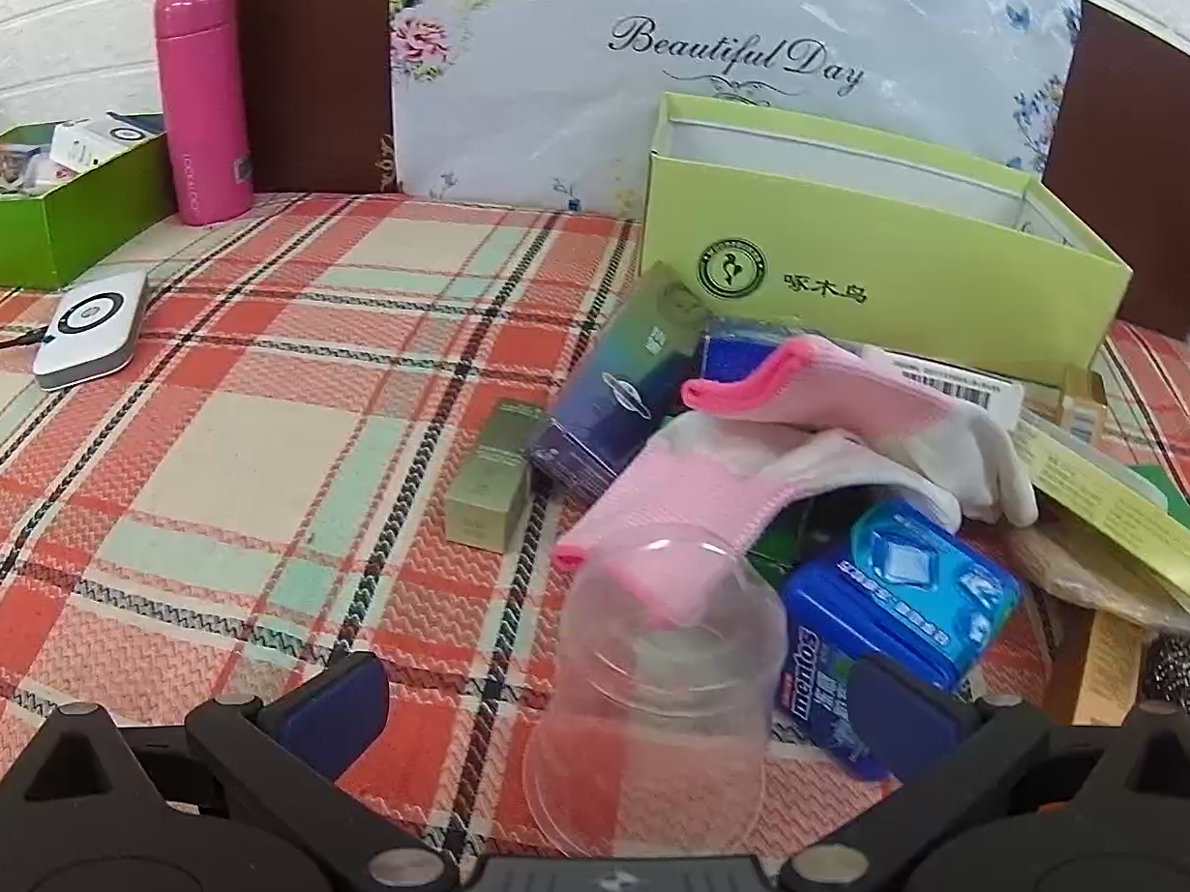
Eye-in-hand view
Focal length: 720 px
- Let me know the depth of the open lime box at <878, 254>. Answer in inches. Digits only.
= 13.4
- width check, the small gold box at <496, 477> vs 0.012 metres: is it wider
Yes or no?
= yes
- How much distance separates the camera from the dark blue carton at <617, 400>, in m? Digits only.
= 0.273
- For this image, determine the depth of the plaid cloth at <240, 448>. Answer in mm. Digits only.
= 274
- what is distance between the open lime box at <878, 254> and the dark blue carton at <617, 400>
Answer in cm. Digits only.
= 17.3
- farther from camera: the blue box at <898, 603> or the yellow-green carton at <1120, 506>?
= yellow-green carton
